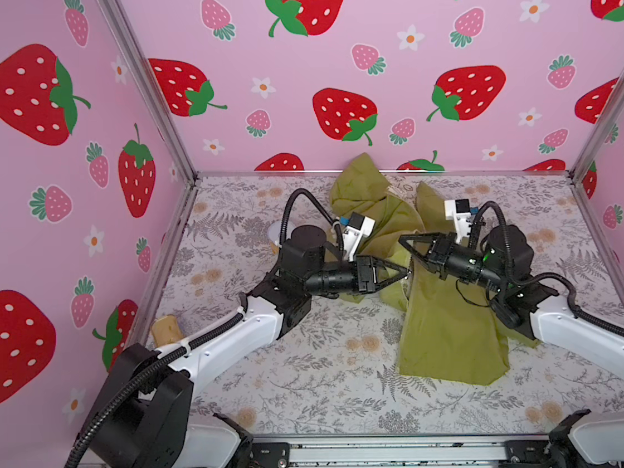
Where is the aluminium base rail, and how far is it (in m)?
(530, 464), 0.751 m
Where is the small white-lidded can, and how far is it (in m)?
(274, 234), 1.025 m
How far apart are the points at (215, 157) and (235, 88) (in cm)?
25.8
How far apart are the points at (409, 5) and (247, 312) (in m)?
0.738
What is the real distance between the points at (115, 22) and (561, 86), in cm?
107.0
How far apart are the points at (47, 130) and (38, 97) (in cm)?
5.5
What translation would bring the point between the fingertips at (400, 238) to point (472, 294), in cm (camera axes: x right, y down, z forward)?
11.9, 9.4, -5.8
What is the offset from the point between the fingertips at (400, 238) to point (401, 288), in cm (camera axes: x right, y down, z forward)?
1.3, 11.9, 12.9
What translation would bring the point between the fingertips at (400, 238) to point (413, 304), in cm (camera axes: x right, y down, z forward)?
4.2, 15.6, 13.9
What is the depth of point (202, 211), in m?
1.153
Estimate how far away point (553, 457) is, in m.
0.688
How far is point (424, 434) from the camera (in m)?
0.796
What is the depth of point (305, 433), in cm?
79.7
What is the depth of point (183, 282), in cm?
100.8
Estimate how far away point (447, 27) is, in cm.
93.7
